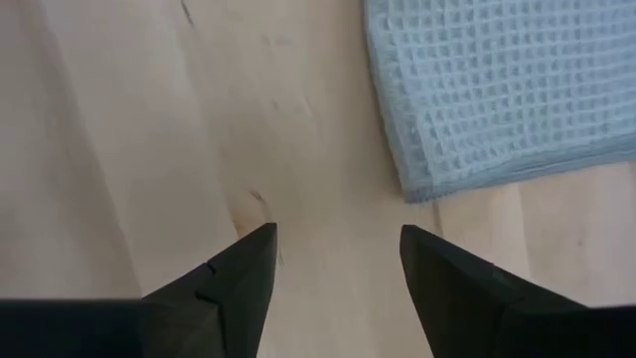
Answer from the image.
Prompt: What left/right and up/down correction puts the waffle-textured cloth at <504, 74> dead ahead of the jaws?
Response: 74 millimeters right; 50 millimeters up.

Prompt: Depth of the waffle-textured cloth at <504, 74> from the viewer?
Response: 145 millimeters.

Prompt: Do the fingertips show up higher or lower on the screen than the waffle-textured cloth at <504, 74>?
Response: Lower.

